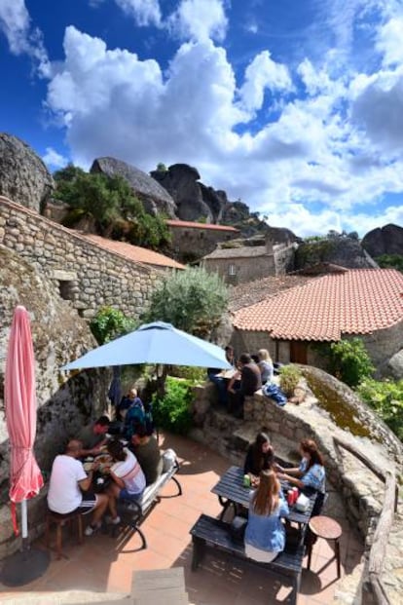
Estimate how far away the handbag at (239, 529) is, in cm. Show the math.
Endpoints: (240, 516), (235, 542)
Actual size ≈ 32.6 cm
Size in the image = sqrt((240 - 235)^2 + (542 - 516)^2) = 26 px
Focal length ≈ 330 px
Distance = focal length * actual size / size in the image = 330 * 32.6 / 26 = 413.8 cm
